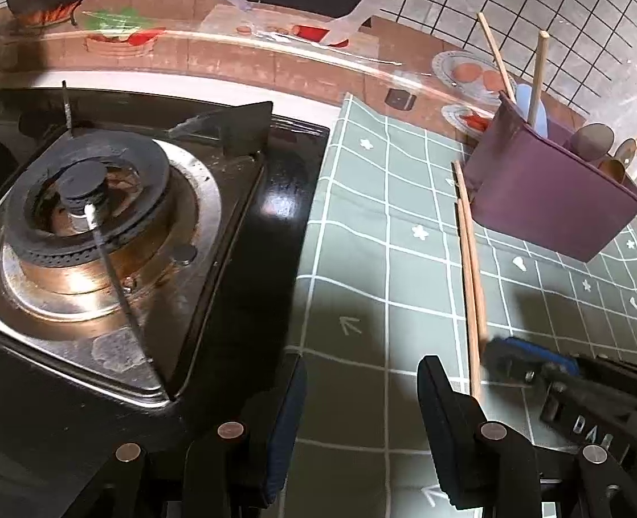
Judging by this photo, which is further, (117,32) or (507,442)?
(117,32)

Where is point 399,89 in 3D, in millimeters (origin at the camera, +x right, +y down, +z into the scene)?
(88, -195, 362)

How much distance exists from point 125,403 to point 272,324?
3.47 inches

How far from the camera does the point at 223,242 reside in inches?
8.08

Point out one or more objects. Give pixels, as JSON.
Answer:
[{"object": "gas stove", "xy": [84, 229]}]

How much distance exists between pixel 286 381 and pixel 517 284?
0.770 ft

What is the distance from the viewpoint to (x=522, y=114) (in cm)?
23.9

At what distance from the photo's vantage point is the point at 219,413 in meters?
0.147

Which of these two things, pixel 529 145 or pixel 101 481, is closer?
pixel 101 481

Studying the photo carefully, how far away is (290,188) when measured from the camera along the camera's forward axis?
0.853 feet

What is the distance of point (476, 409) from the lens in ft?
0.268

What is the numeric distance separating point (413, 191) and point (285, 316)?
0.181m

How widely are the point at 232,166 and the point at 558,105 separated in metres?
0.396

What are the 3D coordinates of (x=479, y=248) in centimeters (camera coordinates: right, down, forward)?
(13.4, -1.0, 27.2)

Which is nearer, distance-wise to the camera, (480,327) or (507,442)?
(507,442)

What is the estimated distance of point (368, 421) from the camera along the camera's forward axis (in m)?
0.162

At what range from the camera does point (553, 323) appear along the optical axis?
9.37 inches

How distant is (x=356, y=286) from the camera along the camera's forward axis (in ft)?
0.706
